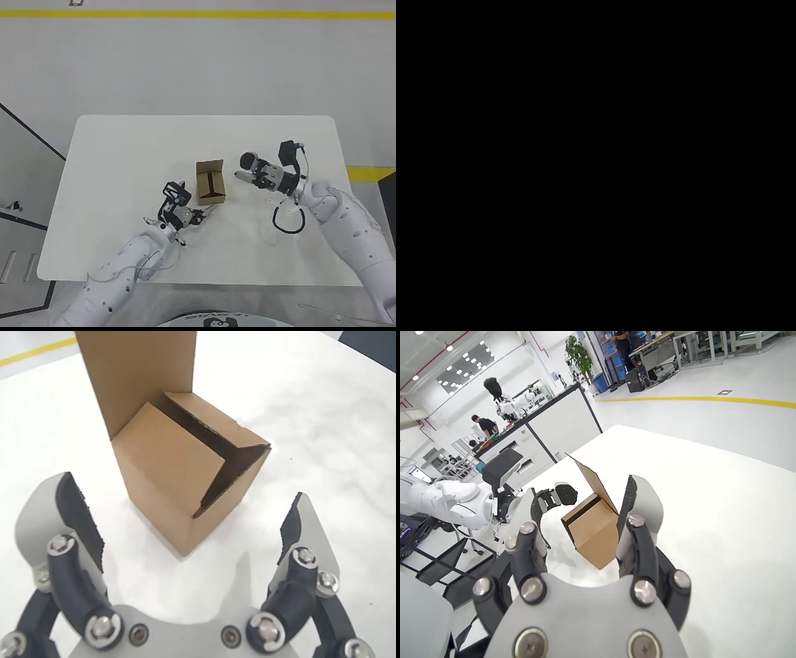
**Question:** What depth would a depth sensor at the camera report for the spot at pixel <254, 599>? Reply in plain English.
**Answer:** I'd estimate 0.182 m.

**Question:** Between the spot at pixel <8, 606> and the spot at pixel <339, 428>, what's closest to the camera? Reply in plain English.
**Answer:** The spot at pixel <8, 606> is in front.

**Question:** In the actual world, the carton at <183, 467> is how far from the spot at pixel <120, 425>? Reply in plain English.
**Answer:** About 0.054 m.

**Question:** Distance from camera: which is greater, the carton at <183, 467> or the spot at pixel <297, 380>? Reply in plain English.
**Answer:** I'd go with the spot at pixel <297, 380>.

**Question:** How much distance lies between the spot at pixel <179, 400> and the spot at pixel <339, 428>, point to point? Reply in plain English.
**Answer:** I get 0.254 m.

